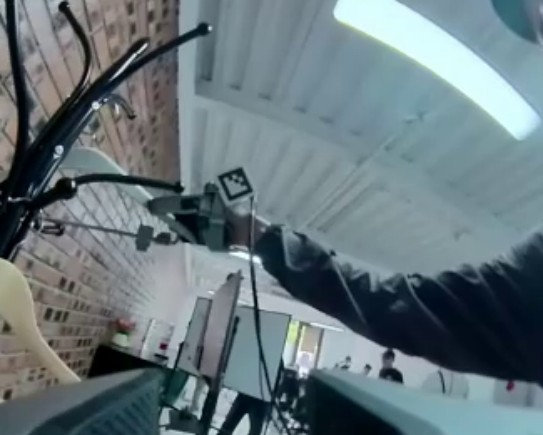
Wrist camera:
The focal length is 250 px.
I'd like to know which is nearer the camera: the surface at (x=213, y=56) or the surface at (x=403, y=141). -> surface at (x=213, y=56)
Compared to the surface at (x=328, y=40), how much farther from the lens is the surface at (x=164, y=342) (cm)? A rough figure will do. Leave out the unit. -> 53
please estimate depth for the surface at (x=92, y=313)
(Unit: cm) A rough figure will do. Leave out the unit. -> 99
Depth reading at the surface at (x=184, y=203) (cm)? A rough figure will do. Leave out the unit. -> 42
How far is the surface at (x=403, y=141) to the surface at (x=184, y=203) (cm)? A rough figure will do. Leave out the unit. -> 193
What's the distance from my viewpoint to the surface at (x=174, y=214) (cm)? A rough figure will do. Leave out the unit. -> 42
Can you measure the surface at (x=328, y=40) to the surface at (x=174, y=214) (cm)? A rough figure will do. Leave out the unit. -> 149
